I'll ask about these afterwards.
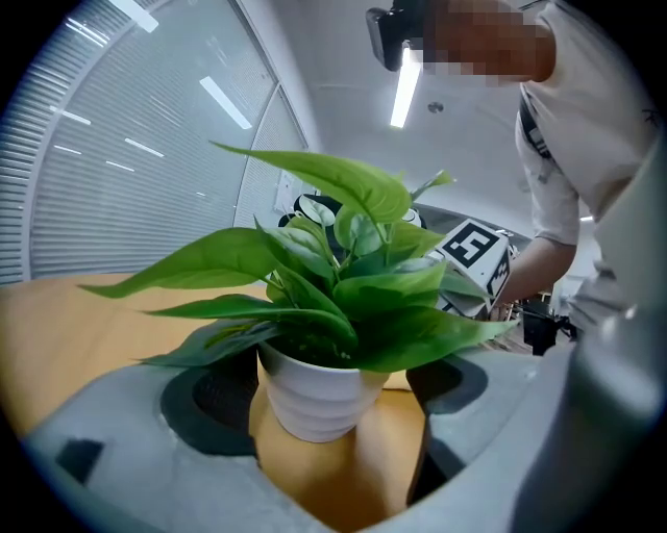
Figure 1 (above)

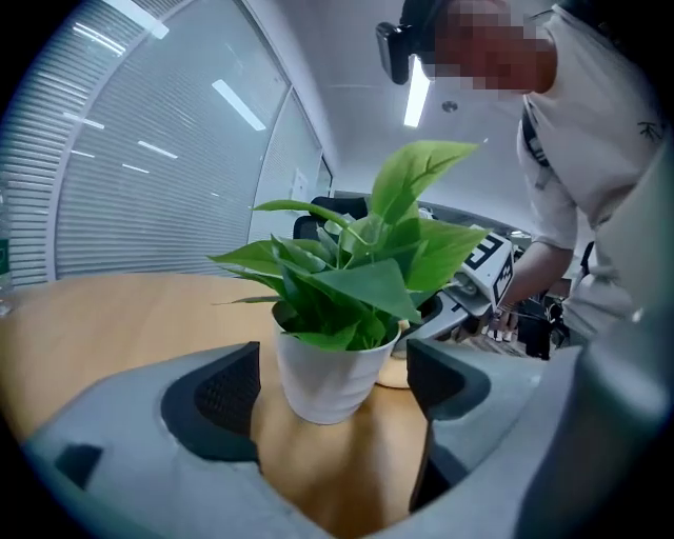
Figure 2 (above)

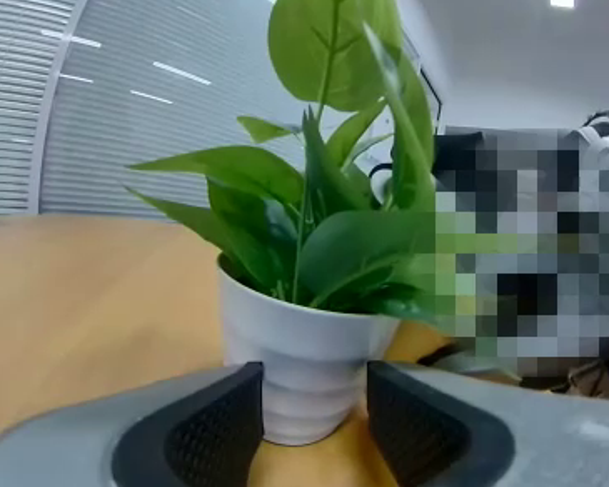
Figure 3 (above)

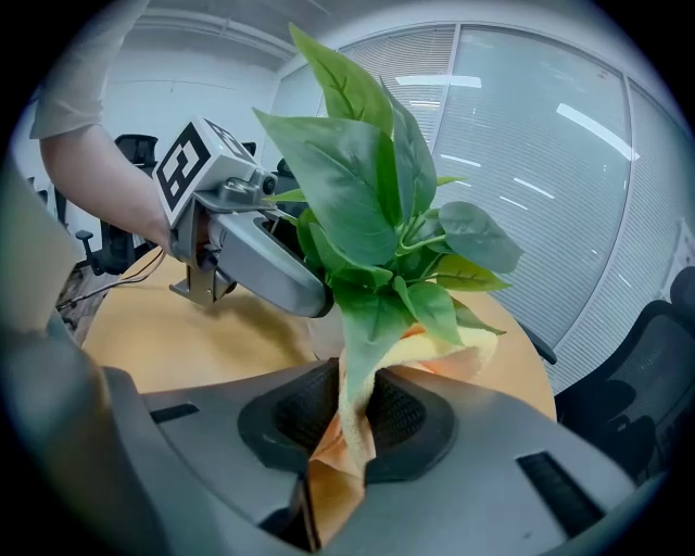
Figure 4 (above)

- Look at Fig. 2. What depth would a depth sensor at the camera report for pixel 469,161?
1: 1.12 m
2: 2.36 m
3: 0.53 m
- 2
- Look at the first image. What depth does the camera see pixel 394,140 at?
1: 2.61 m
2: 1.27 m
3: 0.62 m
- 1
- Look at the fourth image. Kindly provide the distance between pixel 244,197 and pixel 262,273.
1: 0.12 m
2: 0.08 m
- 2
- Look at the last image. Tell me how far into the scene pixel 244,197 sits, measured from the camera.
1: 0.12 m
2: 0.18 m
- 1
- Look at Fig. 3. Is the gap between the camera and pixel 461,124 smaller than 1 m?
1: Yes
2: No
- 2
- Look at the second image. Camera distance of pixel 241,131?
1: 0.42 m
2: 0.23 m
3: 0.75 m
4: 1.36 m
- 3
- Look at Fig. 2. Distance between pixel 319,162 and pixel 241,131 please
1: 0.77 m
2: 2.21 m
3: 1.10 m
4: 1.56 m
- 4
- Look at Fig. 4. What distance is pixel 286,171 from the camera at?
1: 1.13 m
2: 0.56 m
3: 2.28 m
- 1
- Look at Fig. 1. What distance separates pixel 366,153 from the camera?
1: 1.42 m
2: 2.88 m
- 2
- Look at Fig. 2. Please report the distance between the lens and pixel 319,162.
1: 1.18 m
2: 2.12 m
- 2
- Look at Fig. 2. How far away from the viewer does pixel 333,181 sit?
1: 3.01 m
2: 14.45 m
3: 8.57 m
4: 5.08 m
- 1
